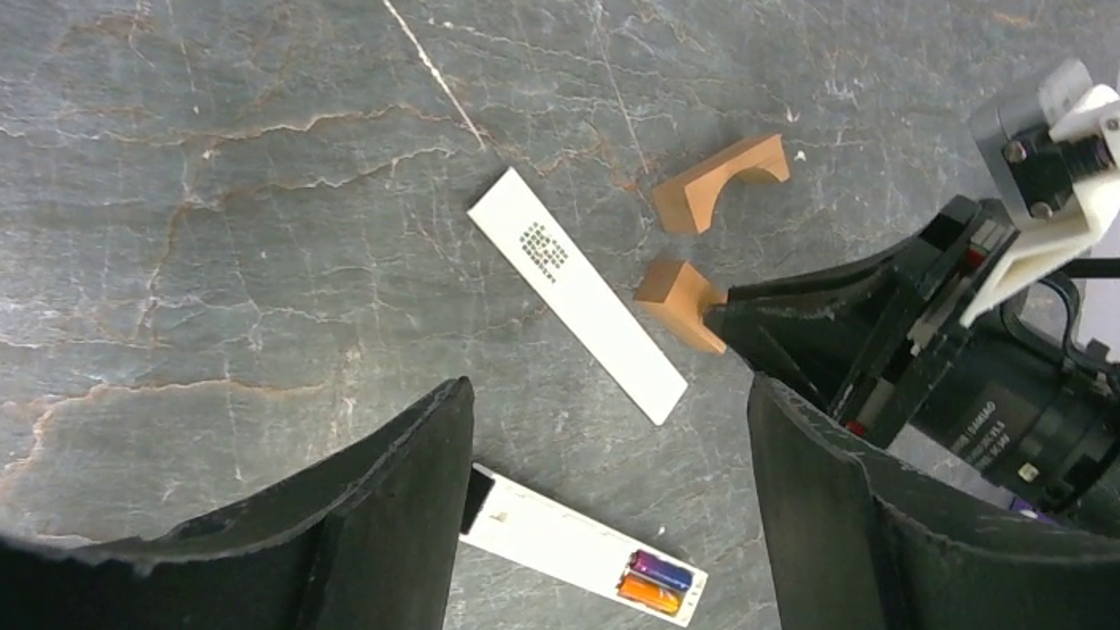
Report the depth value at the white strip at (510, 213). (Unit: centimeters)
The camera is 29.4 centimeters from the white strip at (510, 213).
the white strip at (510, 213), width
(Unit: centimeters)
Around 2.8 centimeters, I'd say.
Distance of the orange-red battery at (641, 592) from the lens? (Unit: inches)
Approximately 13.1 inches.
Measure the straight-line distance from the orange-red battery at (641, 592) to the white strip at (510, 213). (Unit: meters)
About 0.193 meters.
